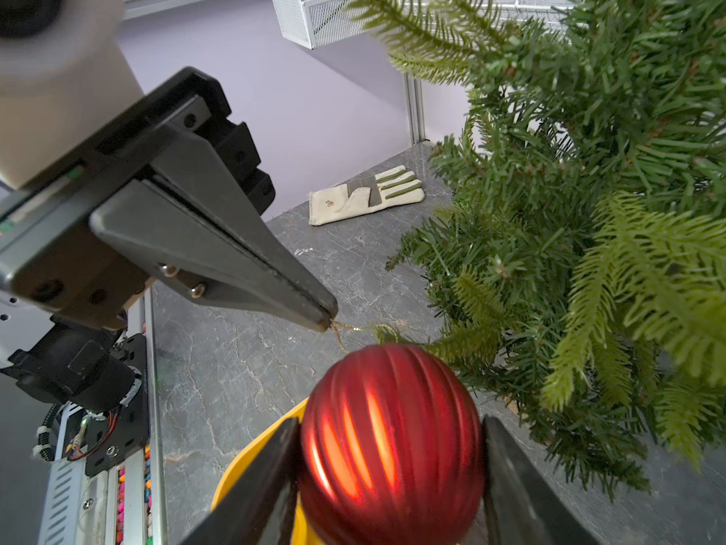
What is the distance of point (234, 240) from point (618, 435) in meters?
0.187

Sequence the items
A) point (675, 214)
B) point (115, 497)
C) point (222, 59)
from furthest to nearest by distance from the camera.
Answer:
point (222, 59)
point (115, 497)
point (675, 214)

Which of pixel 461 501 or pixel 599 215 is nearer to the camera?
pixel 461 501

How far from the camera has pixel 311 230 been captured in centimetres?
66.2

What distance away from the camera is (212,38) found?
55.2 centimetres

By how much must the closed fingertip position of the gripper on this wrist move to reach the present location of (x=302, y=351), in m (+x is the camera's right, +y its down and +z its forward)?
(-0.096, 0.060, 0.369)

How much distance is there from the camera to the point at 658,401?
14.4 centimetres

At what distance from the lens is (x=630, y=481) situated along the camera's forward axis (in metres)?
0.139

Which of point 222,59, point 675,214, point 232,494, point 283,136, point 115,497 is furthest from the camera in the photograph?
point 283,136

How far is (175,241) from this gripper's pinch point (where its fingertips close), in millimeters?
88

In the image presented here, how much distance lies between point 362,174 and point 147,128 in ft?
2.252

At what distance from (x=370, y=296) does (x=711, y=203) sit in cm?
41.9

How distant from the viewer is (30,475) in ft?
1.436

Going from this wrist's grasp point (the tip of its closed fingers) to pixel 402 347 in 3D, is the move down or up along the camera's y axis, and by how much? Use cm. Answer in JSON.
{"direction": "up", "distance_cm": 2.8}

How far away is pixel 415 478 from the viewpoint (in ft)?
0.226

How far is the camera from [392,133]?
2.661ft

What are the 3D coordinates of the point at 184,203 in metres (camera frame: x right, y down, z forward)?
(-0.059, -0.022, 0.107)

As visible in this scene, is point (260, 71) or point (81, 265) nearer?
point (81, 265)

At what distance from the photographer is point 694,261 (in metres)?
0.101

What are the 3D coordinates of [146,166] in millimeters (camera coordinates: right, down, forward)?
(-70, -33, 105)

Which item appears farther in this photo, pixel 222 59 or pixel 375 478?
pixel 222 59

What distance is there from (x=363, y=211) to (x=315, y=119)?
0.237 meters

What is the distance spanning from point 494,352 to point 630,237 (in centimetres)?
9.7

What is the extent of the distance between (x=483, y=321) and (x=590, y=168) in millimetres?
96

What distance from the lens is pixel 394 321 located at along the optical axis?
462 millimetres

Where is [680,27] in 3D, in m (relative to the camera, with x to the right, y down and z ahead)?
(0.124, -0.089, 0.107)

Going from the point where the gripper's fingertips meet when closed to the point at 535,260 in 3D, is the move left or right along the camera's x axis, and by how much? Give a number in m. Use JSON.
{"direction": "right", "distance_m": 0.068}
